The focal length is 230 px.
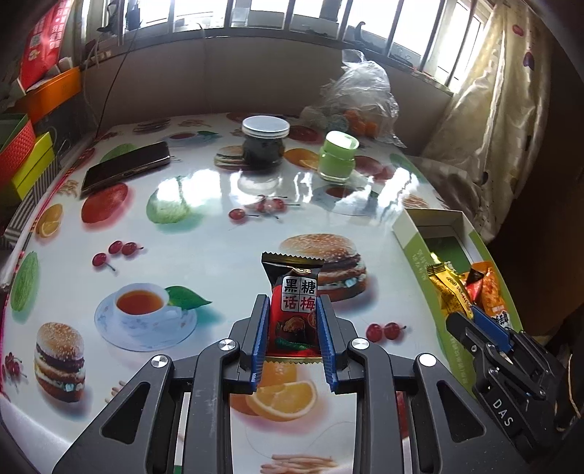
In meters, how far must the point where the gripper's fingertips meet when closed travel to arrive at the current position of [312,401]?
0.091

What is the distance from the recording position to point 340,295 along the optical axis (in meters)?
0.208

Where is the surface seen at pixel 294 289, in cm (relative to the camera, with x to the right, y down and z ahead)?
(0.2, 2.3, 11.6)

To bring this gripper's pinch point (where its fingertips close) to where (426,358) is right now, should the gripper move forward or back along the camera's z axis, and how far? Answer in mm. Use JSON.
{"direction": "back", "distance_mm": 68}

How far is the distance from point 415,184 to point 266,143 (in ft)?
0.941

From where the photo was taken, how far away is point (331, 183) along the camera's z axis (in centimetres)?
32.0

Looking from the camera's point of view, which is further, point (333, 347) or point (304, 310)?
point (304, 310)

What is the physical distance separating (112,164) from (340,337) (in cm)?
39.9

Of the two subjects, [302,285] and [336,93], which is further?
[336,93]

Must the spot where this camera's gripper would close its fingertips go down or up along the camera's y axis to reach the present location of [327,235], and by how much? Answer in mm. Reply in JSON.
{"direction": "up", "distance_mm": 46}

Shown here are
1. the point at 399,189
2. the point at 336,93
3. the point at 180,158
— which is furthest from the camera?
the point at 336,93

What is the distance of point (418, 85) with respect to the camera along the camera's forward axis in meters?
0.468

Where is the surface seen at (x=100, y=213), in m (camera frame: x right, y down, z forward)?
(-0.252, -0.043, 0.217)

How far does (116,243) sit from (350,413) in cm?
28.8

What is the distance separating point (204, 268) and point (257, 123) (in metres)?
0.217

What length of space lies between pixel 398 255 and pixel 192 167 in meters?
0.305

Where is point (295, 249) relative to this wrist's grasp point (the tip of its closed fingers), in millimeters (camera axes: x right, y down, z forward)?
(5, -31, 103)

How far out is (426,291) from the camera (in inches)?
8.55

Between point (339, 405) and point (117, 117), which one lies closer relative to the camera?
point (339, 405)

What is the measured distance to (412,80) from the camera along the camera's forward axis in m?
0.459

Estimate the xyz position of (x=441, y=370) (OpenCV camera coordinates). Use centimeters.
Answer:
(5.2, 4.3, 5.6)

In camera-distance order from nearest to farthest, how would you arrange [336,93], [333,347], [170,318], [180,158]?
[333,347] → [170,318] → [180,158] → [336,93]

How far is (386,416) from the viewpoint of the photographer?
43 millimetres

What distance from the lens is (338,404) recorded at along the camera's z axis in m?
0.145

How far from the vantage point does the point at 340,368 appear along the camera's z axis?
0.227ft

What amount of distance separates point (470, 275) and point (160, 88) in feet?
2.225

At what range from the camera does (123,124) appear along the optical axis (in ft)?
1.242
